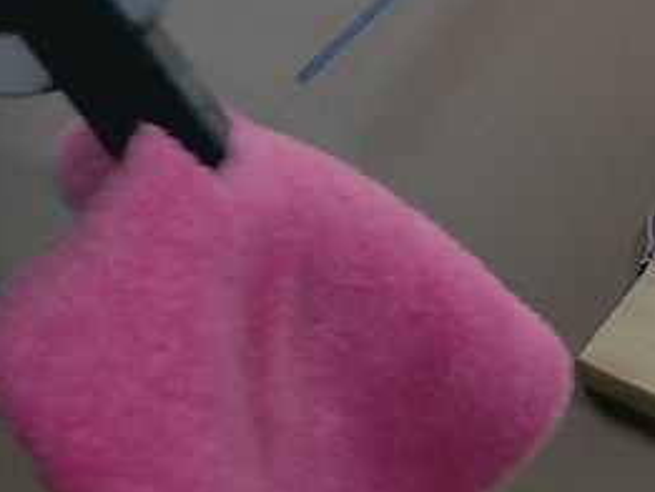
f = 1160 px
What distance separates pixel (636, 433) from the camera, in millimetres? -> About 467 mm
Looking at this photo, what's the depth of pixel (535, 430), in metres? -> About 0.250 m
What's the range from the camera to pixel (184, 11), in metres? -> About 0.770 m
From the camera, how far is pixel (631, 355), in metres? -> About 0.476 m
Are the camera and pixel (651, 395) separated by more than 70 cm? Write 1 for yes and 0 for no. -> 0
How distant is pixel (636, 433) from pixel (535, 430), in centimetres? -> About 23.4 cm
